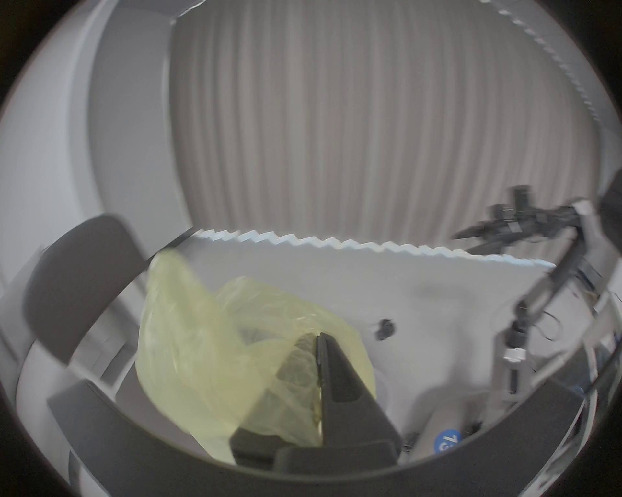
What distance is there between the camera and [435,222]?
129.7cm

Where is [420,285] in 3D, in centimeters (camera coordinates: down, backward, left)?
(26.3, -111.8, -81.8)

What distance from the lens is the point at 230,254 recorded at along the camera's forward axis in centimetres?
151.9

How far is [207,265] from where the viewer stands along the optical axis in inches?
54.13

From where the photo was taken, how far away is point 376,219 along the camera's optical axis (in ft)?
4.660

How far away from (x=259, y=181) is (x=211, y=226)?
0.862m

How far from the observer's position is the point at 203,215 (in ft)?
5.661

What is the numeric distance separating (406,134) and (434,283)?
115.9 cm

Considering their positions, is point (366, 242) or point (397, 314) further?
point (366, 242)

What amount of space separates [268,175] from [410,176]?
3.934ft

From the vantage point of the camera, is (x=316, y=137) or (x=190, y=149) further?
(x=190, y=149)

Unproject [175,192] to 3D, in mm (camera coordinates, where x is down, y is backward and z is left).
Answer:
(-664, -1535, 1564)

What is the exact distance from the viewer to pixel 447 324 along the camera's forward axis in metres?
0.818

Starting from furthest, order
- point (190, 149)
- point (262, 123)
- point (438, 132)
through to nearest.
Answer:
point (190, 149), point (262, 123), point (438, 132)

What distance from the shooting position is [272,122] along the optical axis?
3.745 ft

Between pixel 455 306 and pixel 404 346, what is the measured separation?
0.552 meters

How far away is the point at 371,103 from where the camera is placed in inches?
37.03

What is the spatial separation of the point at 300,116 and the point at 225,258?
1.373 m

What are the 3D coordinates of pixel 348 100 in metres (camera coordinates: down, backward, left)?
(-1.101, -0.960, -0.268)

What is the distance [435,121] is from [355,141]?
64.1 centimetres

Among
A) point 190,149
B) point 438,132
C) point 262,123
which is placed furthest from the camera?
point 190,149

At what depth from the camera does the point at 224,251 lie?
1.561 meters
